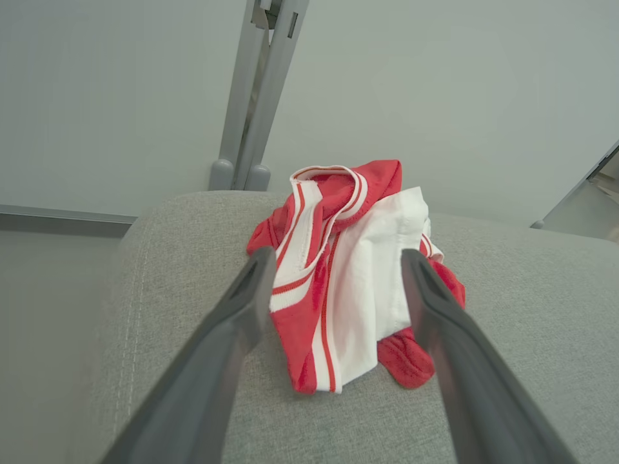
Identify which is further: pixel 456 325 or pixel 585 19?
pixel 585 19

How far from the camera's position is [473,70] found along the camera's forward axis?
554 mm

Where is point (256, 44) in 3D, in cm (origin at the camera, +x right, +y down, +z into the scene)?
(-7.9, -28.4, 47.5)

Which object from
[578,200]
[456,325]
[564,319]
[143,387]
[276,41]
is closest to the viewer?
[456,325]

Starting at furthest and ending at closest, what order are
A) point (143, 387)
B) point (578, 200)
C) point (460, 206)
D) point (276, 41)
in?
point (578, 200) > point (460, 206) > point (276, 41) > point (143, 387)

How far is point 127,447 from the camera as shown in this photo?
5.4 centimetres

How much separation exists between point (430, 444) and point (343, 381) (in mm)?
71

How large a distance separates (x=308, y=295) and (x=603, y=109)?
91.2 cm

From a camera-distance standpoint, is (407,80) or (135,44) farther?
(407,80)

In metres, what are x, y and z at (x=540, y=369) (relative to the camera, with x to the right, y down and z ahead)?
(0.199, 0.119, 0.255)

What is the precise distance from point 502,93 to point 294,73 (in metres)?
0.420

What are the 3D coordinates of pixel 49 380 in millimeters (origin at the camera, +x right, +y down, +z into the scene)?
(-335, 192, 407)

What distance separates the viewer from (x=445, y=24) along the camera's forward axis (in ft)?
1.611

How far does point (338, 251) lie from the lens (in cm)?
19.8

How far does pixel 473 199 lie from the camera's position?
78.9 centimetres

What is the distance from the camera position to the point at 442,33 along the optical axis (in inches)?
19.66

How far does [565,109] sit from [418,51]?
40.9 centimetres

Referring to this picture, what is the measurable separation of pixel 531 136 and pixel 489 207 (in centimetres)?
20.8

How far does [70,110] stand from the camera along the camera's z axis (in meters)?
0.470

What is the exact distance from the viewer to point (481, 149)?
68.5 cm

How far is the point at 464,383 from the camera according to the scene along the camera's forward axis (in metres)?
0.063

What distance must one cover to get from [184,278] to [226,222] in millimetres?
68

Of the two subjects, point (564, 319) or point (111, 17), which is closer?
point (564, 319)
